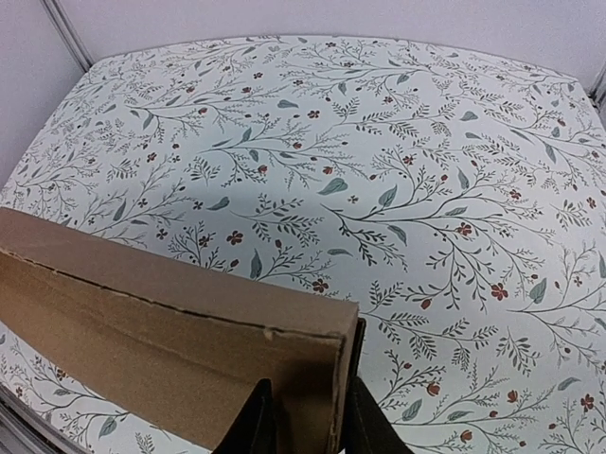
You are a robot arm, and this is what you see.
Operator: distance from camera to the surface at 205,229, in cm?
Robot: Around 34.7 cm.
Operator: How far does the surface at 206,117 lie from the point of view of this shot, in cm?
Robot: Around 44.3 cm.
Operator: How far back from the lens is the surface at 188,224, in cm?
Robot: Around 35.4 cm.
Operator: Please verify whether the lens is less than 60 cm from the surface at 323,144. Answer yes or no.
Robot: Yes.
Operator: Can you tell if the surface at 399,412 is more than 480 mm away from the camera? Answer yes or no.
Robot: No.
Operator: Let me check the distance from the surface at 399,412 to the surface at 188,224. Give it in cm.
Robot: Around 29.2 cm.
